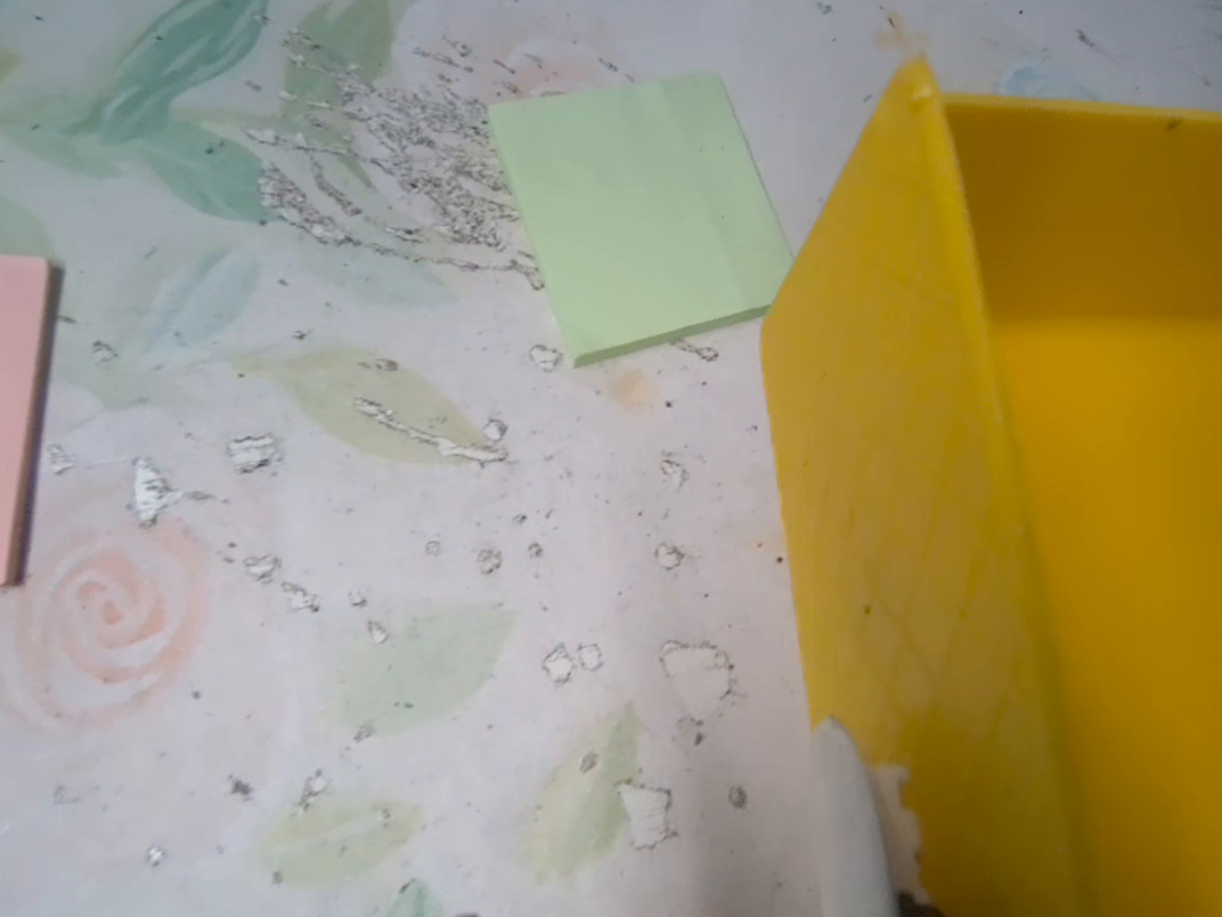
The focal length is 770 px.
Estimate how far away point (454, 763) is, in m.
0.192
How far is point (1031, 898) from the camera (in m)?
0.076
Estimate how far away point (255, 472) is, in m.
0.197
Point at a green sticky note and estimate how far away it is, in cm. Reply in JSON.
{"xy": [640, 216], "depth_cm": 23.9}
